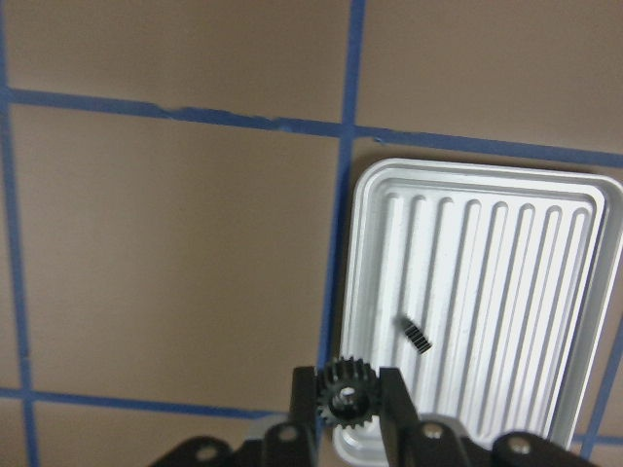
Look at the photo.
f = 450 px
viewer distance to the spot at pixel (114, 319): 36 cm
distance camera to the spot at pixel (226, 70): 31 cm
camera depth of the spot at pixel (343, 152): 32 cm
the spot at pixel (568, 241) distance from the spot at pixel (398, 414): 28 cm
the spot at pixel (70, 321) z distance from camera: 36 cm
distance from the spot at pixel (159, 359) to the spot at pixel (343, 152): 22 cm
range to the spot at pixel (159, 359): 37 cm
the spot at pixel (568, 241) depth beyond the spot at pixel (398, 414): 21 cm
